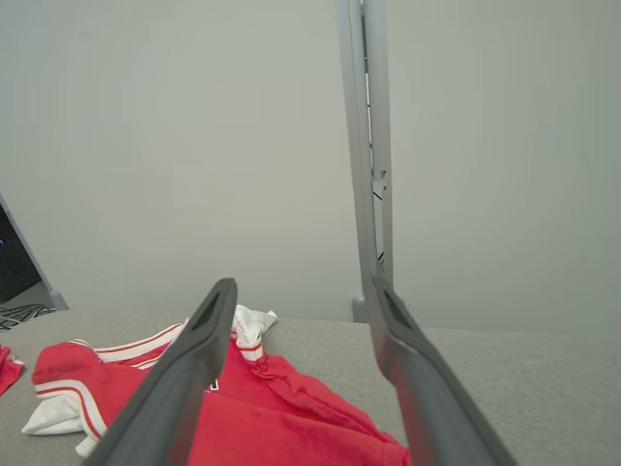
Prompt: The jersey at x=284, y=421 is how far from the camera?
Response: 26.0 cm

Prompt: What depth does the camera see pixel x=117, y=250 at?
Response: 78.4 cm

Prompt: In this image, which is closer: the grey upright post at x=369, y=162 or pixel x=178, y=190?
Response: The grey upright post at x=369, y=162

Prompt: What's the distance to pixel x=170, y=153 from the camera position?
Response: 63.2 cm

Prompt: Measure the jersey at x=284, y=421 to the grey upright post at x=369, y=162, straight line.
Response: 42.8 cm

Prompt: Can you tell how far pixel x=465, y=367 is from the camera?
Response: 32.5 cm

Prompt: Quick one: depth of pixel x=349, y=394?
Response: 30.1 cm

